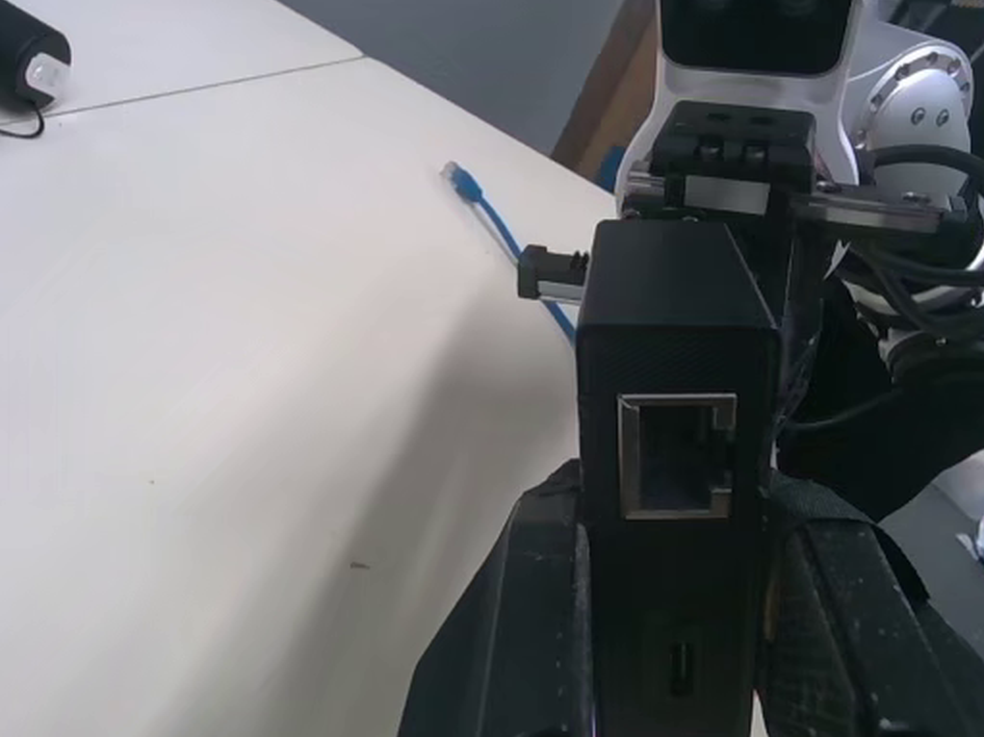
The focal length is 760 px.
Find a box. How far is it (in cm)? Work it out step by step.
Location: (674, 426)
Edge pixels: (582, 487), (763, 487)
Span in the image = 763 - 582 = 181 px
Physical span ~ 1.9 cm
Distance from the camera = focal length * physical span / span in the image = 760 * 1.9 / 181 = 8.0 cm
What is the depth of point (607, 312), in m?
0.081
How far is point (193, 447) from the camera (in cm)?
23.0
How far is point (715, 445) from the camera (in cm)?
8.0
